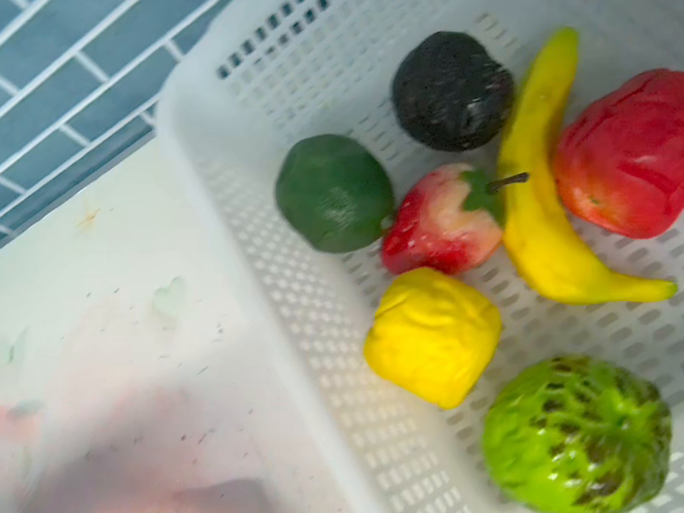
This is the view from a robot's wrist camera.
Along the viewing direction, how far away is pixel x=567, y=215? Use m. Answer in a sentence.
The estimated depth of pixel x=567, y=215 from the camera is 0.320 meters.

What's the z-distance of pixel x=595, y=437 from the camera? Use m. Answer in a sentence.
The distance between the lens and pixel x=595, y=437 is 0.218 meters.

Estimate how far from the lens pixel x=165, y=125 is. Use m. Answer in a sentence.
The depth of pixel x=165, y=125 is 0.297 meters.

Please report the distance between the lens and pixel x=272, y=464. Use m. Answer in a sentence.
The distance from the camera to pixel x=272, y=464 is 0.323 meters.

How far does pixel x=178, y=301 lie from the point of view of this shot? Use m. Answer in a sentence.
The camera sees pixel x=178, y=301 at a depth of 0.385 meters.

distance camera pixel x=419, y=200
Use m. Answer in a sentence.
From the lens, pixel x=419, y=200 is about 0.295 meters away.

